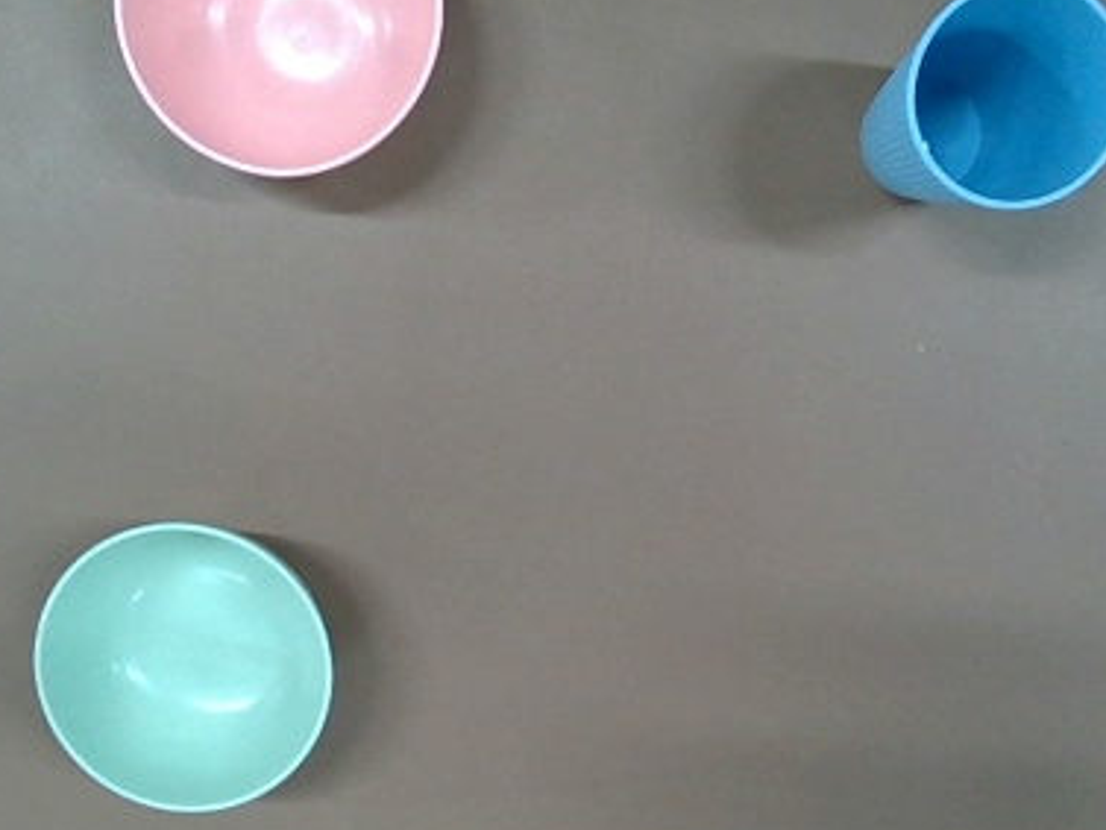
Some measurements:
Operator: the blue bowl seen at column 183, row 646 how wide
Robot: I'd estimate 13.4 cm.
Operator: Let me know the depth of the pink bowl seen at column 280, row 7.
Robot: Depth: 50.3 cm.
